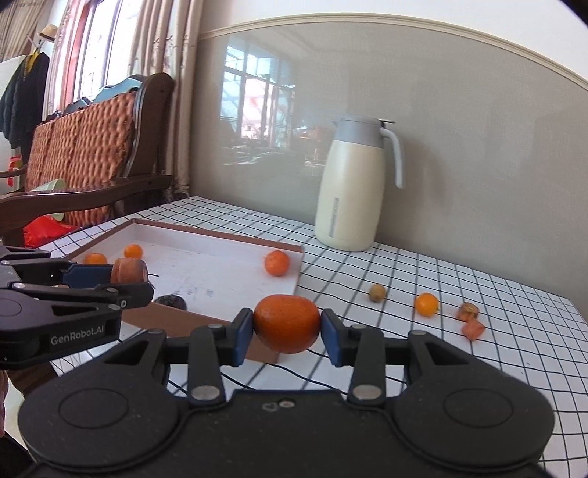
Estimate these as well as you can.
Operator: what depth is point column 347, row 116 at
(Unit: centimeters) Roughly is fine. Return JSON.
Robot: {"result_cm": 47}
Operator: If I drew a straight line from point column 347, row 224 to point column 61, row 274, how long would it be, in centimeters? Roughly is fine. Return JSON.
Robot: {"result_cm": 47}
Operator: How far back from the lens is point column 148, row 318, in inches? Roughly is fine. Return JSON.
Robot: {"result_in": 10}
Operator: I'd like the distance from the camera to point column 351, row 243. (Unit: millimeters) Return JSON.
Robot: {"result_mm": 537}
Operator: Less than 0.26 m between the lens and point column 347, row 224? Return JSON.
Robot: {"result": false}
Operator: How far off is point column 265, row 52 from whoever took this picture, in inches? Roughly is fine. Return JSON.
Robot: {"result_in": 24}
